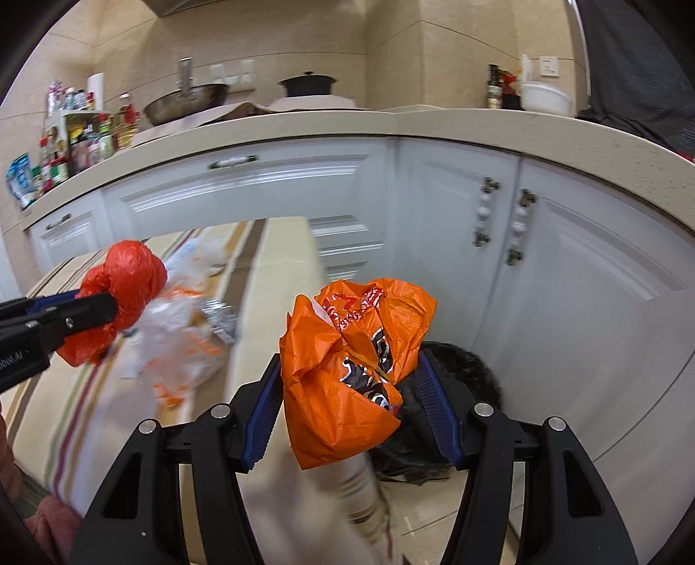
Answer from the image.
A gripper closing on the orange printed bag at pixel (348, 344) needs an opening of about 5 centimeters.
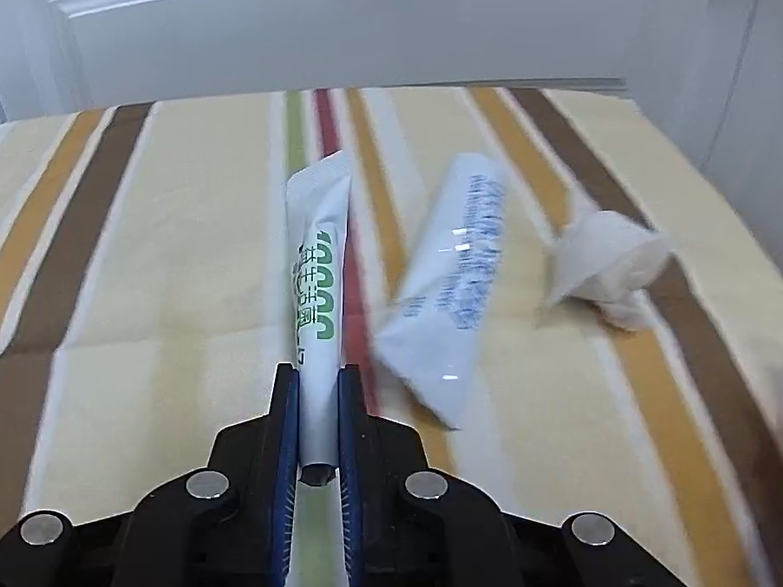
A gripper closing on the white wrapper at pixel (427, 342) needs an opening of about 3 centimeters.
